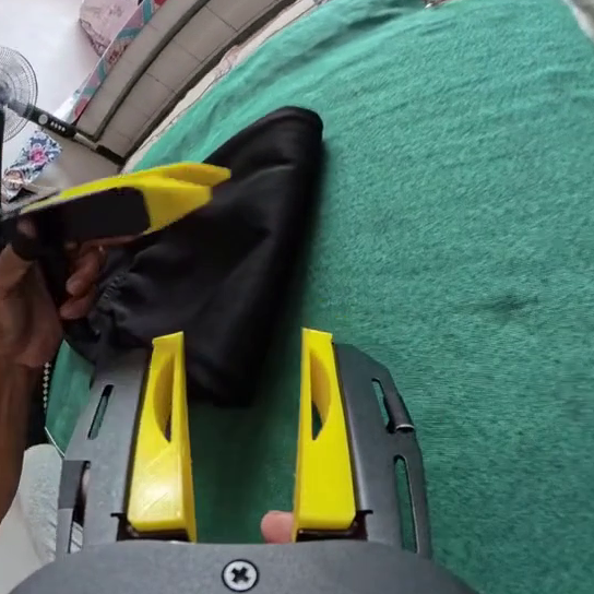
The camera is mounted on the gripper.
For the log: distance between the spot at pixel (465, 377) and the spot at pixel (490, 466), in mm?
43 mm
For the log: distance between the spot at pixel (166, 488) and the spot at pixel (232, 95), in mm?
560 mm
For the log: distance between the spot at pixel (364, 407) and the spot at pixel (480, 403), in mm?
77 mm
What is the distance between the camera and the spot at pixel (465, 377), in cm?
13.3 cm
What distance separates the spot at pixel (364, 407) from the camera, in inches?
3.4 in
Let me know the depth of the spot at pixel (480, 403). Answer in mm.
124 mm
